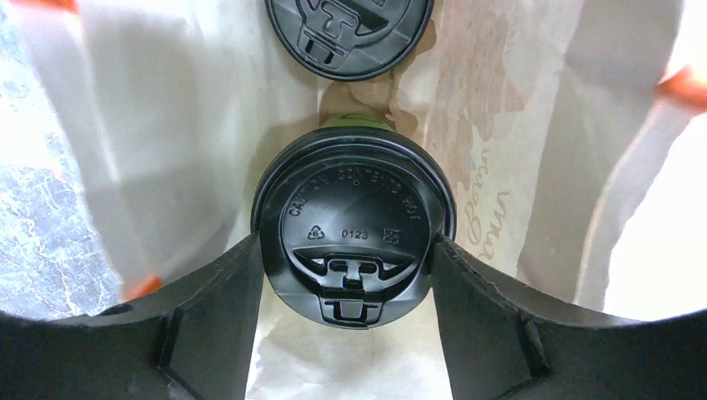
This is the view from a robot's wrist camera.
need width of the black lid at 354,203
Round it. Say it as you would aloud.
Three inches

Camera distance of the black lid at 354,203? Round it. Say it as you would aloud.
Five inches

